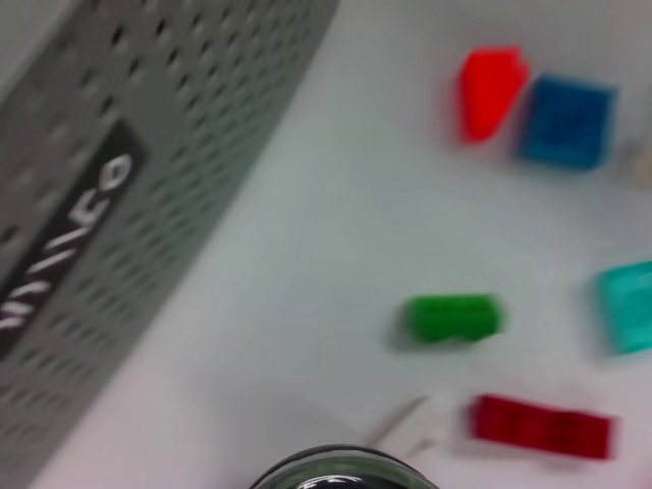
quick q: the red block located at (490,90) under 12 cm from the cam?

No

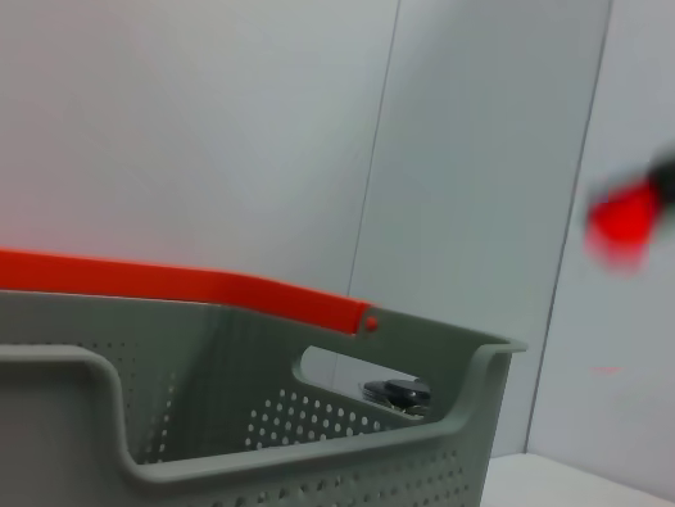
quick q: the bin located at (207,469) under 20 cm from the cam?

No

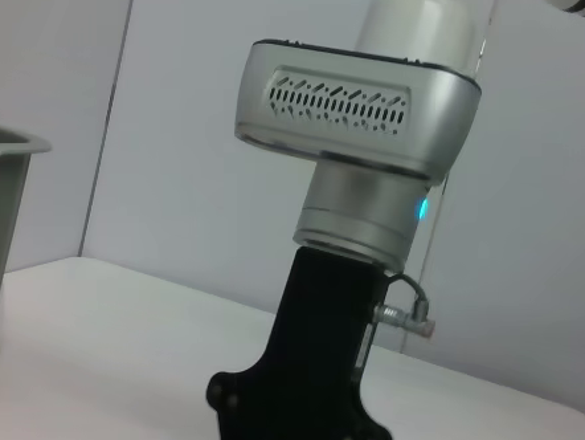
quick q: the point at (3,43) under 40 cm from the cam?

No

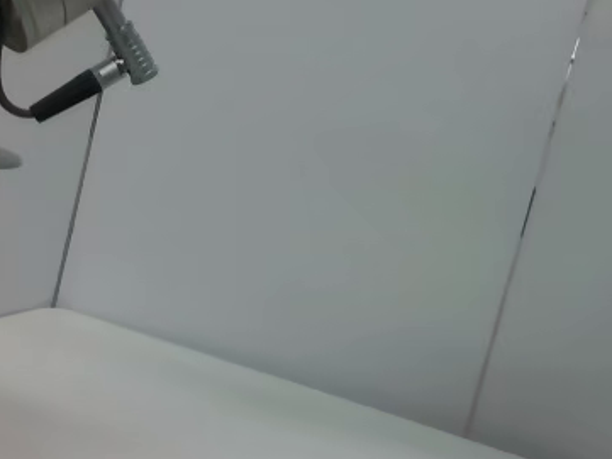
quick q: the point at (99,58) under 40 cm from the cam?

No

